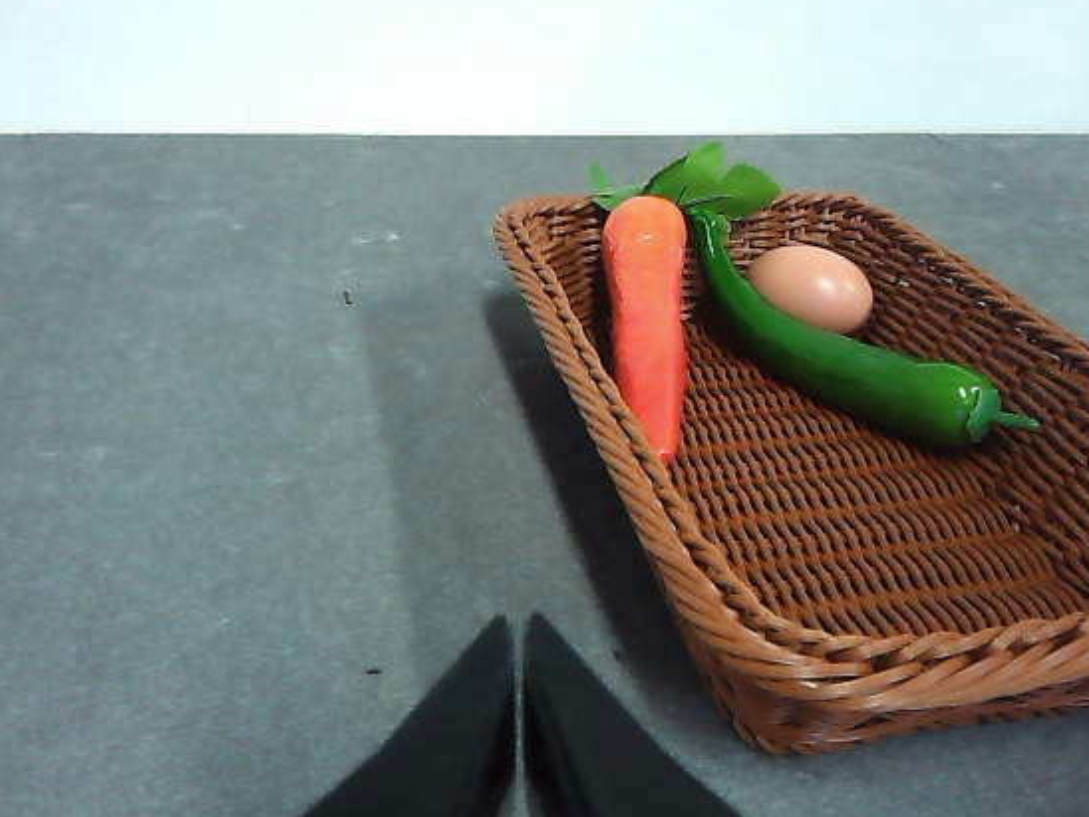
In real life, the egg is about 2.2 inches long.
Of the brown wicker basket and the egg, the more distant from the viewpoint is the egg.
